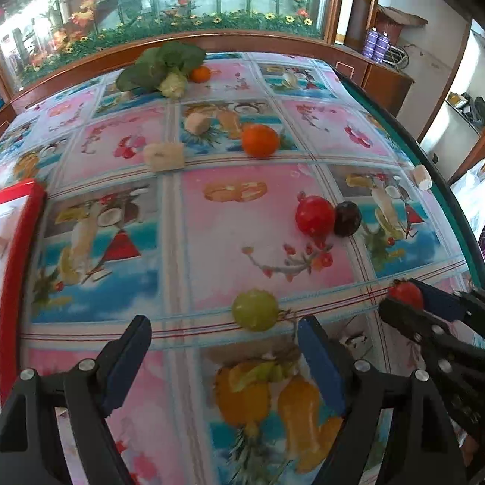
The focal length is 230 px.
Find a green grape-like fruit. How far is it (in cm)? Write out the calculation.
Position in the image: (254, 309)
Edges: (234, 319), (278, 302)
Size in the image = √((278 - 234)² + (319 - 302)²) = 47 px
Physical size ≈ 2.7 cm
Depth = focal length · physical size / size in the image = 230 · 2.7 / 47 = 13.2 cm
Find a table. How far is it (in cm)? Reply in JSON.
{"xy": [264, 242], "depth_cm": 16.4}
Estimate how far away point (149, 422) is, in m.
0.110
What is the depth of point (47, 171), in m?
0.209
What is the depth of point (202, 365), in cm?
12.8
